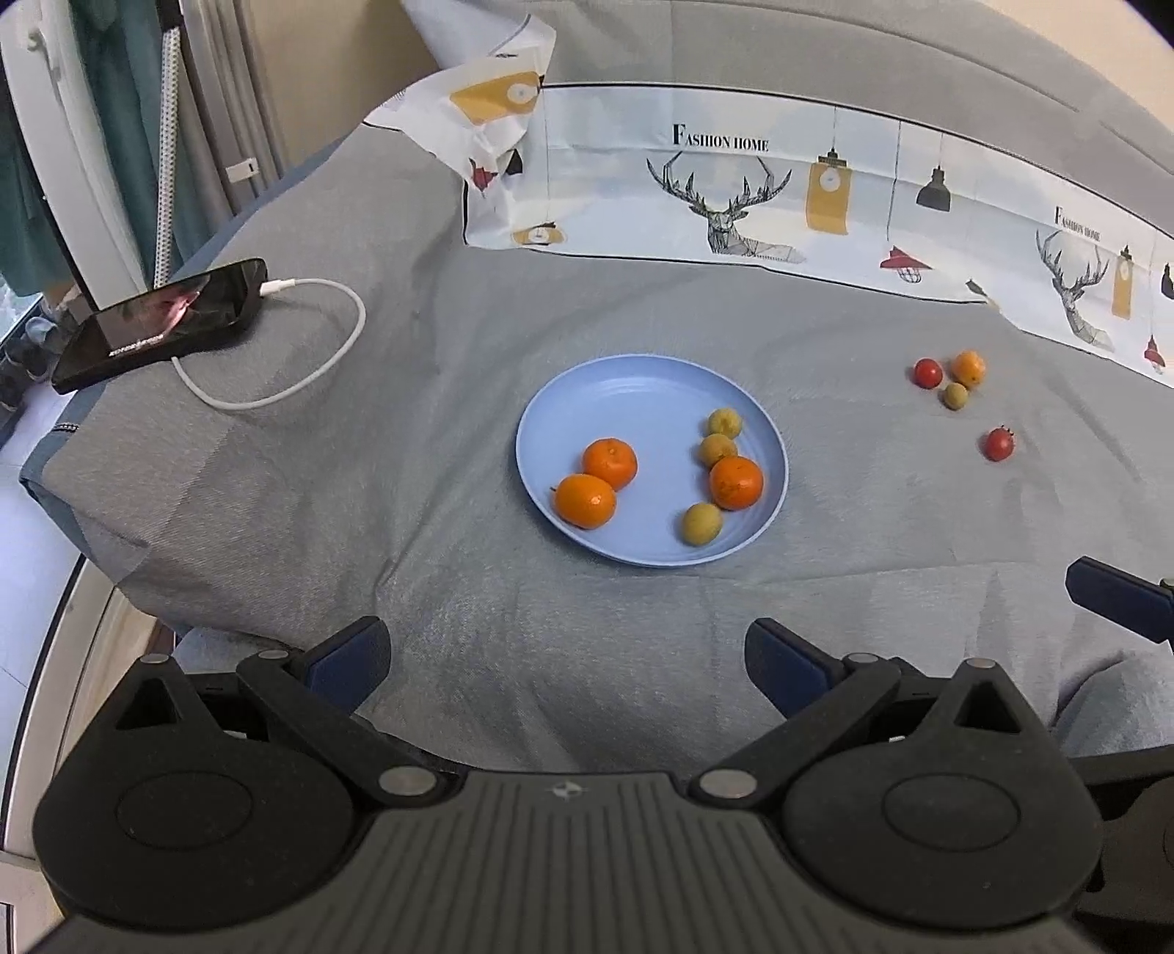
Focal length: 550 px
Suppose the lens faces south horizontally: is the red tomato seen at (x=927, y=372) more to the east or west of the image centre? west
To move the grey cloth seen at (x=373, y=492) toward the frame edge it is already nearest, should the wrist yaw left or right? right
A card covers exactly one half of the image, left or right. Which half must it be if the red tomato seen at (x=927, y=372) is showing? left
